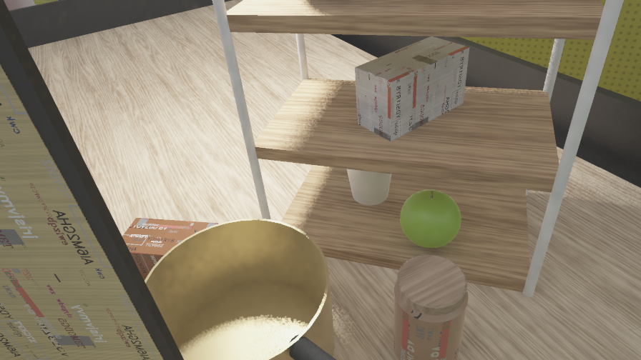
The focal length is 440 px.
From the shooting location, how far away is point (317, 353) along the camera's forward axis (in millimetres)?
385

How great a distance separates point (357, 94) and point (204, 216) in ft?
1.130

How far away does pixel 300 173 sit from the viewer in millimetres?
805

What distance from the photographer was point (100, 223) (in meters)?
0.243

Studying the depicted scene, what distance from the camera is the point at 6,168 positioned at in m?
0.223

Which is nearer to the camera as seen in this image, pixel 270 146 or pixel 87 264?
pixel 87 264

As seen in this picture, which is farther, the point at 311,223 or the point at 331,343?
the point at 311,223

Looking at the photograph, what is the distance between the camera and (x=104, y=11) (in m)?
1.611

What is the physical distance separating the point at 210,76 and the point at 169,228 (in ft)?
2.276

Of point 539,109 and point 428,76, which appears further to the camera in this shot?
point 539,109

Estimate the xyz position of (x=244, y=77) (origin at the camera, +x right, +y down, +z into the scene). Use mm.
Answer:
(-202, -272, 1174)

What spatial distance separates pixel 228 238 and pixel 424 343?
261 millimetres

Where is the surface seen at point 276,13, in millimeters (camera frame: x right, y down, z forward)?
(-44, -167, 443)

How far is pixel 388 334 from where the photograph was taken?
527mm

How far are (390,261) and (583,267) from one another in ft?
0.821

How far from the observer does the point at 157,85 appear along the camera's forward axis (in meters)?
1.185

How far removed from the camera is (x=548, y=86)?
588mm

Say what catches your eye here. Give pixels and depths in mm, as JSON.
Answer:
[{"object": "box", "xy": [410, 86], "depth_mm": 509}, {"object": "jar", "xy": [429, 309], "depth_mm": 413}]
